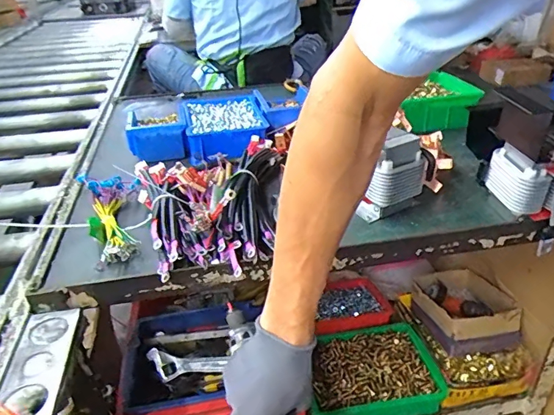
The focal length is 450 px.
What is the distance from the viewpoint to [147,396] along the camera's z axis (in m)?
0.724

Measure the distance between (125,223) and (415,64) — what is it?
486 mm

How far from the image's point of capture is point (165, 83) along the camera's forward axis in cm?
164.9

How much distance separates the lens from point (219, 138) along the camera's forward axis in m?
0.771

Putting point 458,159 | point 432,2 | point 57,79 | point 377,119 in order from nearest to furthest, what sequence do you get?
point 432,2 < point 377,119 < point 458,159 < point 57,79

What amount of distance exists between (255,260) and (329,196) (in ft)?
0.618

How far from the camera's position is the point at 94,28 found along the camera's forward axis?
8.249ft

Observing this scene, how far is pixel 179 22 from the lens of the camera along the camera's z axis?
153.5cm

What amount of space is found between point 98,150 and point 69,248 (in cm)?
33.0

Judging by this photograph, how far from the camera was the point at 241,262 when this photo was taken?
1.794 ft

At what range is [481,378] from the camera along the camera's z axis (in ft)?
2.687

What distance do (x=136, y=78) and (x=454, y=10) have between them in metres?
1.377

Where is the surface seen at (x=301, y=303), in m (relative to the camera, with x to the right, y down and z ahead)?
(0.024, 0.093, 0.429)

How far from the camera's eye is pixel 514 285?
833 mm

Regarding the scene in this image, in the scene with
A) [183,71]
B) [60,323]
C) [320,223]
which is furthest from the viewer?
[183,71]

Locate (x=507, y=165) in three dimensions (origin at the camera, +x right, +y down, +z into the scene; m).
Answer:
(0.310, -0.056, 0.600)

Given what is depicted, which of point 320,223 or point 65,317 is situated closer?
point 320,223

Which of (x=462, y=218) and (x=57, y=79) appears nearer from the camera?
(x=462, y=218)

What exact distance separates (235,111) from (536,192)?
1.805ft

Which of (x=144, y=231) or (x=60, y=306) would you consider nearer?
(x=60, y=306)

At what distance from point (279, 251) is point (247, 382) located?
148 mm

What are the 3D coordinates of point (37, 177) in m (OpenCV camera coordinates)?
(-0.483, -0.061, 0.898)

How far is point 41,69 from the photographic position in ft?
5.090
